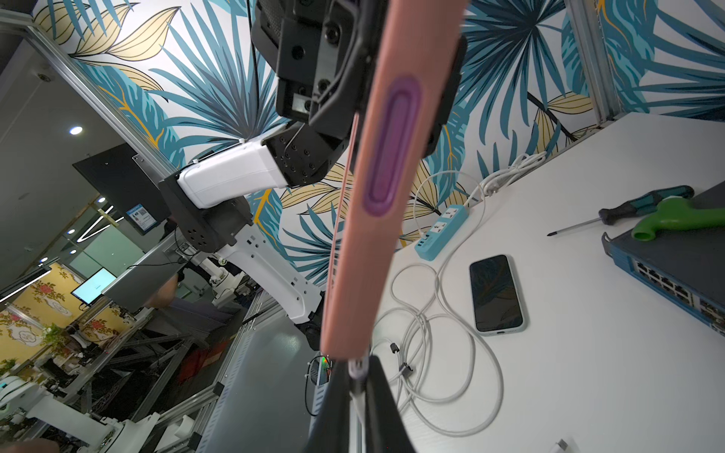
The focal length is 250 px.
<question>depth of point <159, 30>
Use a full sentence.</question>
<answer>The depth of point <159, 30> is 575 mm.</answer>
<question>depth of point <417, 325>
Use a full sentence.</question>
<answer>The depth of point <417, 325> is 503 mm.</answer>
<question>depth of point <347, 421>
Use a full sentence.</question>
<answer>The depth of point <347, 421> is 66 mm.</answer>
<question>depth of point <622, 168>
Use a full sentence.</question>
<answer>The depth of point <622, 168> is 473 mm.</answer>
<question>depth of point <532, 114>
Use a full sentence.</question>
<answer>The depth of point <532, 114> is 645 mm.</answer>
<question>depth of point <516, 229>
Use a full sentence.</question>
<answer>The depth of point <516, 229> is 524 mm.</answer>
